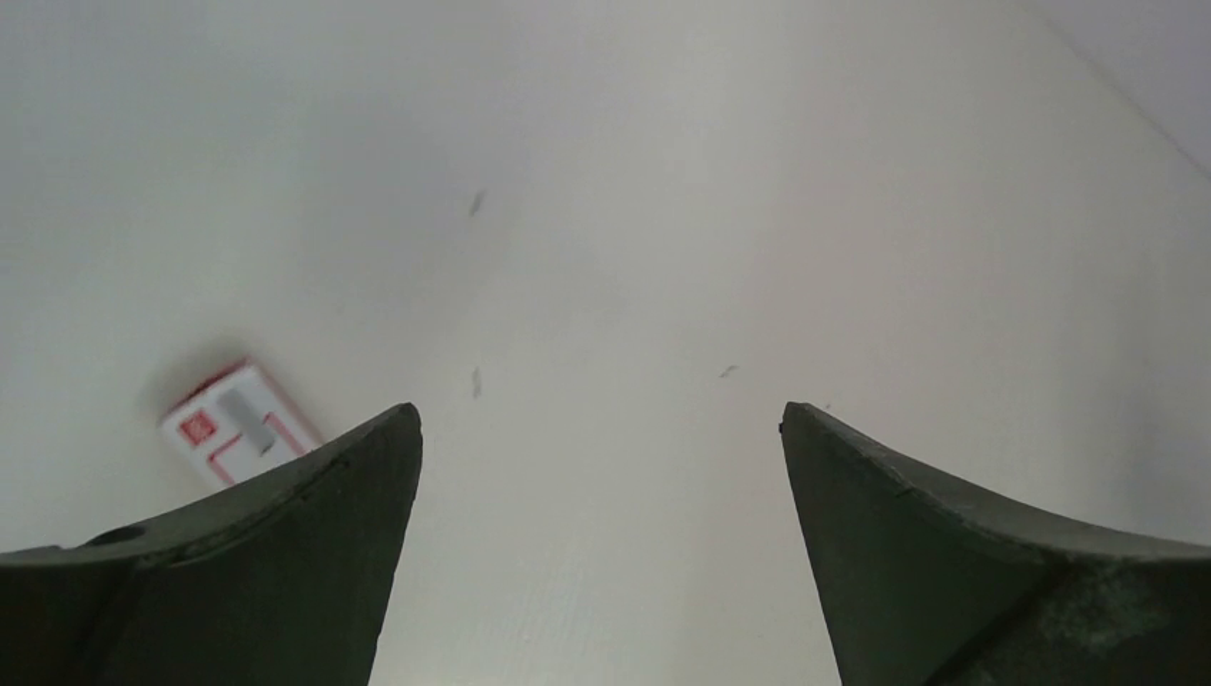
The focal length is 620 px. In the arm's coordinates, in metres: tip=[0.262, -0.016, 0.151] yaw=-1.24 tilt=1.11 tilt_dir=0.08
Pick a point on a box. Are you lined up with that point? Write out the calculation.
Box: pixel (237, 429)
Where the gripper would land if it went straight down: (463, 435)
Offset right in the picture ~ -0.089 m
Offset up in the picture ~ 0.002 m
Picture right, in the arm's axes = (cos(yaw), sin(yaw)) = (cos(-1.24), sin(-1.24)) = (0.325, -0.946)
Picture up, in the arm's axes = (-sin(yaw), cos(yaw)) = (0.946, 0.325)
Move = offset right * picture right + offset up * picture up = -0.089 * (0.325, -0.946) + 0.002 * (0.946, 0.325) = (-0.027, 0.085) m
Target = tip + move = (0.262, -0.016) + (-0.027, 0.085) = (0.235, 0.069) m
Distance to move = sqrt((-0.027)**2 + 0.085**2) = 0.089 m
Lined up (within 0.02 m)? 0.089 >= 0.02, so no
